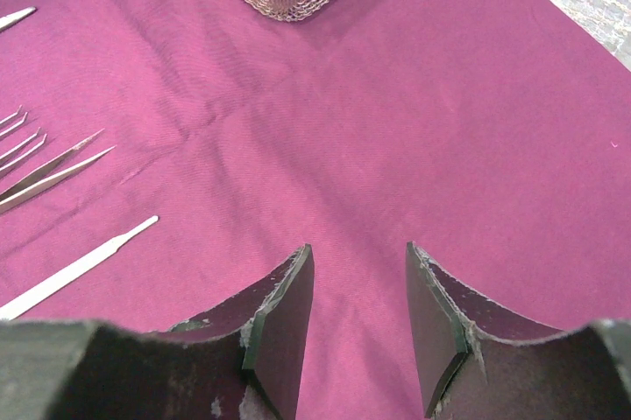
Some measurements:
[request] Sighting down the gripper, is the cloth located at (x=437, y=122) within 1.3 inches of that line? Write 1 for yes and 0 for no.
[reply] 0
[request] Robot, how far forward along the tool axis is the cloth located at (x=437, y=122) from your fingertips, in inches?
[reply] Approximately 6.2 inches.
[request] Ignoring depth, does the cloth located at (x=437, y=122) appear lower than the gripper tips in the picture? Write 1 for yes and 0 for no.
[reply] 0.
